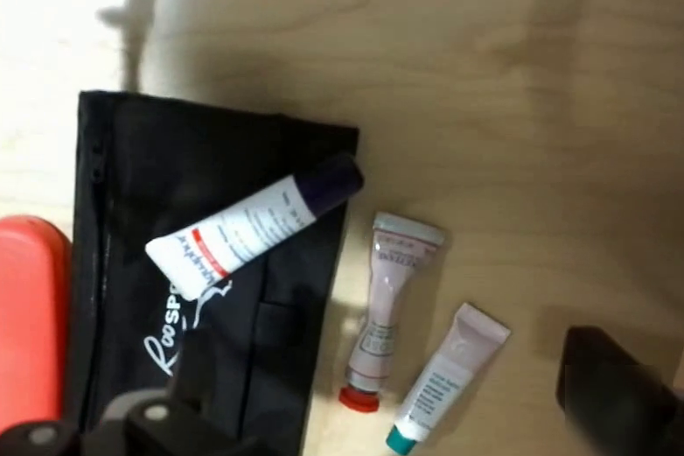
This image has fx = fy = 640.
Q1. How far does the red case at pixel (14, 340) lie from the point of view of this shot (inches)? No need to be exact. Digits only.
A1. 10

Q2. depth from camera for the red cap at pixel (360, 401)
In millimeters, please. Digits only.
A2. 260

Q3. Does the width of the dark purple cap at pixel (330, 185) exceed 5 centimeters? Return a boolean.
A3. False

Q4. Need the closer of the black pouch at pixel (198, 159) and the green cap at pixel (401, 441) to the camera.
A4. black pouch

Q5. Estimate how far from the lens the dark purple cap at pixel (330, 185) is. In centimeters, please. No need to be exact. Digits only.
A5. 22

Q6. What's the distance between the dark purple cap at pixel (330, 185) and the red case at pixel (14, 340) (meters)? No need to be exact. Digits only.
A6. 0.14

